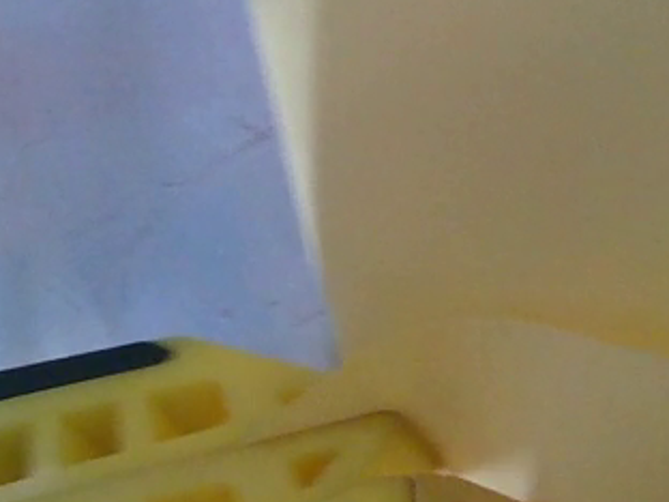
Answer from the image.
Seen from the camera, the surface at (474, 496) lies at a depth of 8.5 cm.
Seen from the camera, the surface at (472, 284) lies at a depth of 9.9 cm.
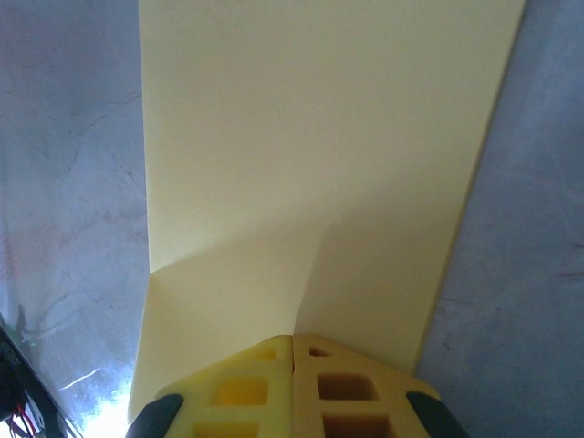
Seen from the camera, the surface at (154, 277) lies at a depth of 13.4 cm.
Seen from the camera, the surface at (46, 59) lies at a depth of 15.1 cm.
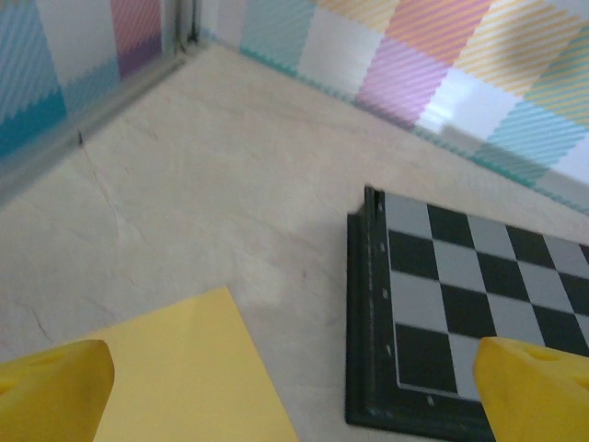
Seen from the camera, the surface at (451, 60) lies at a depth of 41.3 cm.
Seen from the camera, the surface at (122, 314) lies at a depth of 24.0 cm.
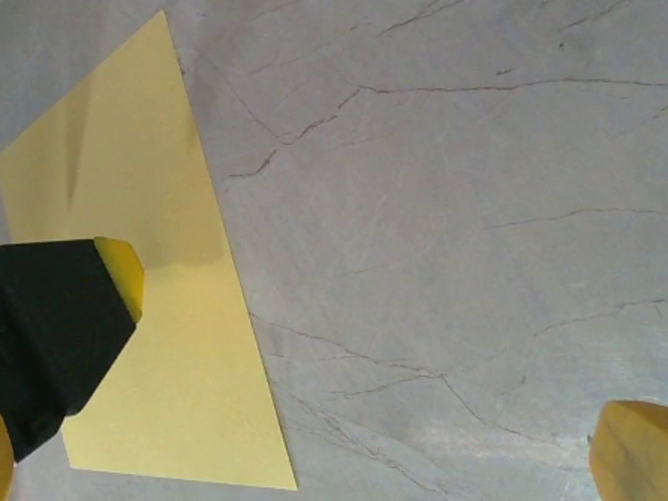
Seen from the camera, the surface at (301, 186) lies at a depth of 19.3 cm.
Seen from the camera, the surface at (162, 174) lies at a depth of 23.7 cm.
